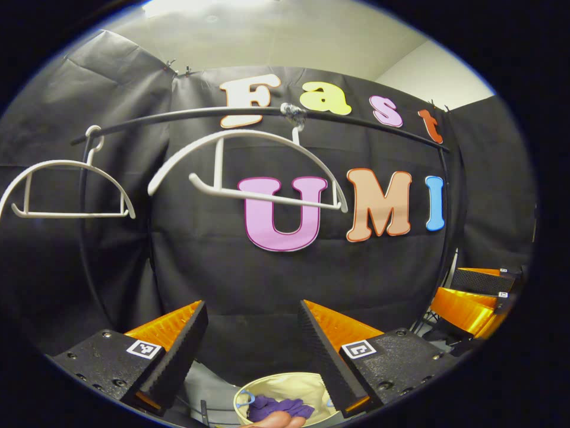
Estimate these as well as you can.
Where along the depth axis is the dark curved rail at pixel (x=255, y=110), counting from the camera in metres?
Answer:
The depth is 0.251 m.
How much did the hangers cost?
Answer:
I can't tell their price from the photo.
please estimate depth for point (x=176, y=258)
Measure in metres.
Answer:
Estimated at 0.581 m.
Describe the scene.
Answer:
Two white hangers hang from a dark rail in front of a black backdrop decorated with colourful letters reading "Fast UMI". Two black and orange gripper fingers with square printed markers reach in from below. Between them, at the bottom, are a pale round container with purple fabric inside and part of a person's hand.
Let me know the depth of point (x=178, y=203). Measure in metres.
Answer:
Estimated at 0.592 m.
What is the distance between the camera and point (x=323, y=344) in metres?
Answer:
Around 0.078 m.
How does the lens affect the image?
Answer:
It looks like a fisheye view, with curved distortion and dark corners around a rounded picture.
